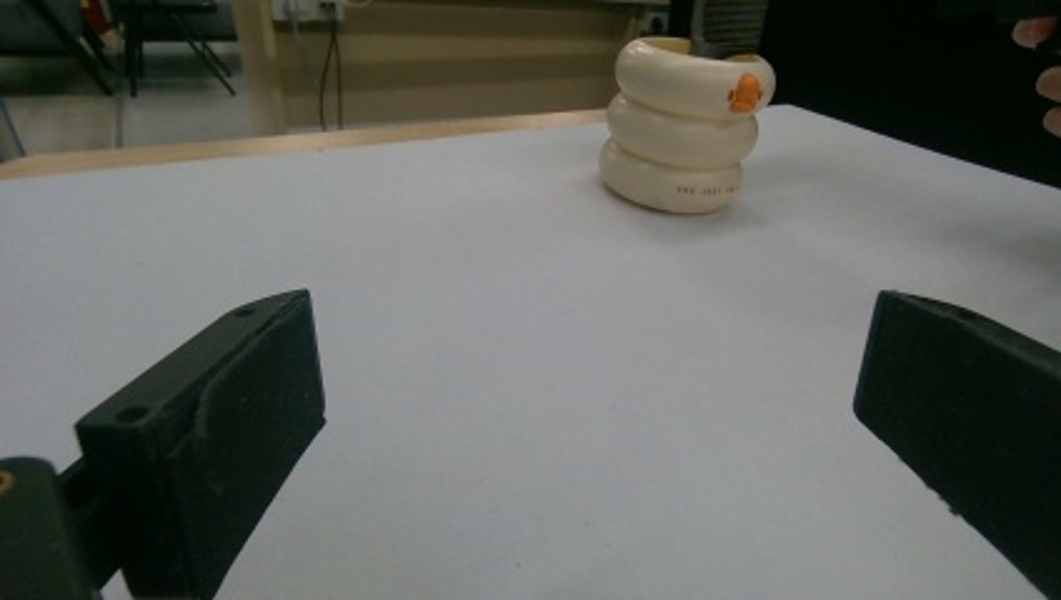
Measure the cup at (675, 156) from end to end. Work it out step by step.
Actual size ≈ 9.5 cm
Edge pixels: (663, 211), (699, 58)
Size in pixels = √((699 − 663)² + (211 − 58)²) = 157 px
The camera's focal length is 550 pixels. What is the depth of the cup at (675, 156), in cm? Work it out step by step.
Depth = focal length × actual size ÷ size in pixels = 550 × 9.5 ÷ 157 = 33.3 cm
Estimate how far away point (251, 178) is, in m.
0.350
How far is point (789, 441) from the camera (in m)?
0.206
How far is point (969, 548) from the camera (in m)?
0.175
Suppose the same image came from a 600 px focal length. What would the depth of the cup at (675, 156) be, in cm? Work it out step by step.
Depth = focal length × actual size ÷ size in pixels = 600 × 9.5 ÷ 157 = 36.3 cm
